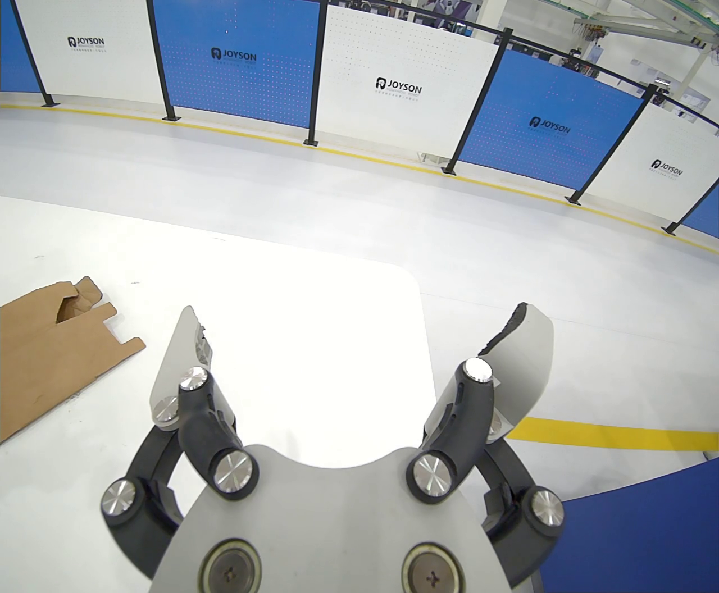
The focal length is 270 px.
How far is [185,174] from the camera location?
1891 millimetres

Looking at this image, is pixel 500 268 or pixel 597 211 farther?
pixel 597 211

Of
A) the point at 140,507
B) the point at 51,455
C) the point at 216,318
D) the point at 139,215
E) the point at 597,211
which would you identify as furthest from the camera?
the point at 597,211

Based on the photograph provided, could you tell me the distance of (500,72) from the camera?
6.585ft

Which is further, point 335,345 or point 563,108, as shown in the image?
point 563,108

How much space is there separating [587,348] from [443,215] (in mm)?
1218

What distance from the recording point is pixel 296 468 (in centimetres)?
6.4

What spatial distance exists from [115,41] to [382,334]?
3359 mm

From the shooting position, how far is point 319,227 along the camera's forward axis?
167.6cm

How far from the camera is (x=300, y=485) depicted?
60 mm

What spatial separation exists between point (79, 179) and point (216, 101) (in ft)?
4.349

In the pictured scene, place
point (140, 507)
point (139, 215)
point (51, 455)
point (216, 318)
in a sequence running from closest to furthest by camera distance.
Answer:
1. point (140, 507)
2. point (51, 455)
3. point (216, 318)
4. point (139, 215)

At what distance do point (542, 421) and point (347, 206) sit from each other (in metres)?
1.590

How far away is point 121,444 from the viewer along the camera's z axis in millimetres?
255

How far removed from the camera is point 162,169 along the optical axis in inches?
74.63

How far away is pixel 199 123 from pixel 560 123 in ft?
10.762

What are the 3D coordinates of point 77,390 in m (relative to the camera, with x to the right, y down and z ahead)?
(-0.279, 0.103, 0.278)

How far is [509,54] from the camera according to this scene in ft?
6.287

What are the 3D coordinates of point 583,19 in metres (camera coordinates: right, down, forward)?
(2.743, -3.091, 2.613)

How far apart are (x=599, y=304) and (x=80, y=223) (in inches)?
91.92

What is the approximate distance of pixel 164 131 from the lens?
2.323m

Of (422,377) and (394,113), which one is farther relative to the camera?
(394,113)

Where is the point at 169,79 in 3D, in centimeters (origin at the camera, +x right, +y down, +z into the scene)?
(-150.6, -185.4, 226.1)
